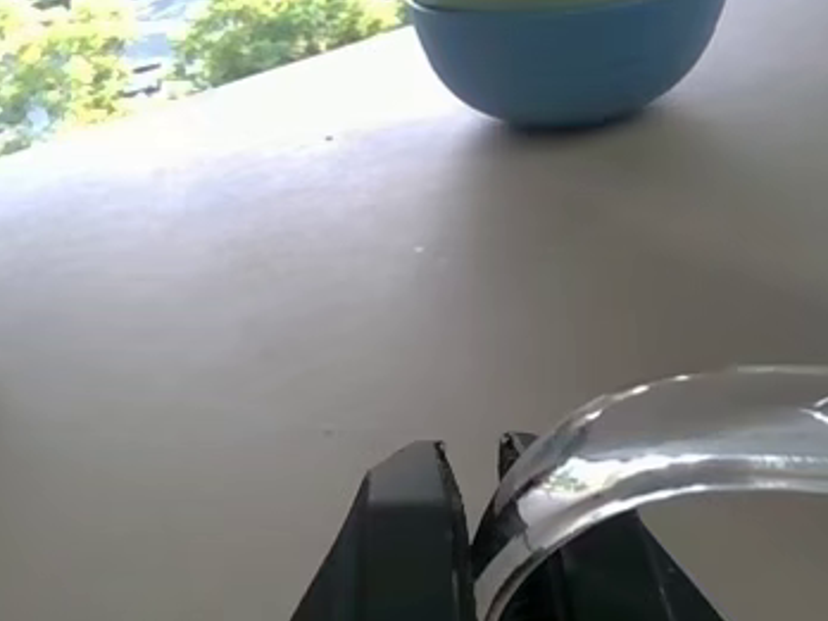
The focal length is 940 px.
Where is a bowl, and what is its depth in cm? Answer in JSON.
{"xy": [553, 70], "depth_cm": 36.8}
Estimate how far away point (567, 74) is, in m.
0.367
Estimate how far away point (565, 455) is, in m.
0.084
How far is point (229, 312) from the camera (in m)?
0.296
